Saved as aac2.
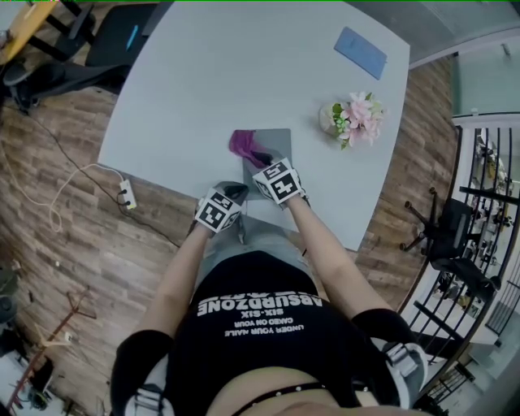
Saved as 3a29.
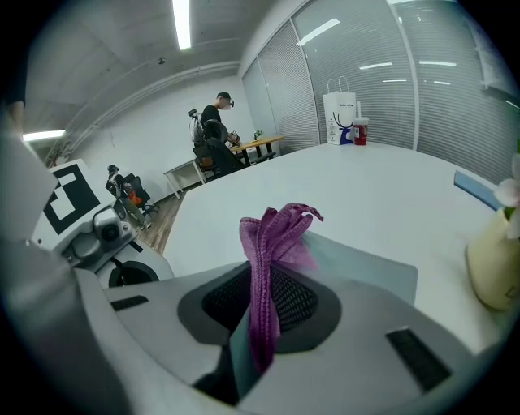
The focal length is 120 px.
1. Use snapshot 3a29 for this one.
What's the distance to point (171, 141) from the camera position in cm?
About 260.7 centimeters
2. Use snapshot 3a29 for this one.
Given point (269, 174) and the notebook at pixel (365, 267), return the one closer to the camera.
The notebook at pixel (365, 267)
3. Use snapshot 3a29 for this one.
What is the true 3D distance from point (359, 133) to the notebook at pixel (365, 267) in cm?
About 67.5 centimeters
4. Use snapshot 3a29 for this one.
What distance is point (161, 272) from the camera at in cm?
About 9.5 centimeters
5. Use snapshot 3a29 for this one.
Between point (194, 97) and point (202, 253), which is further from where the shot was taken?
Point (194, 97)
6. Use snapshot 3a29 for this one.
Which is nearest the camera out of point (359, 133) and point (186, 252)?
Point (186, 252)
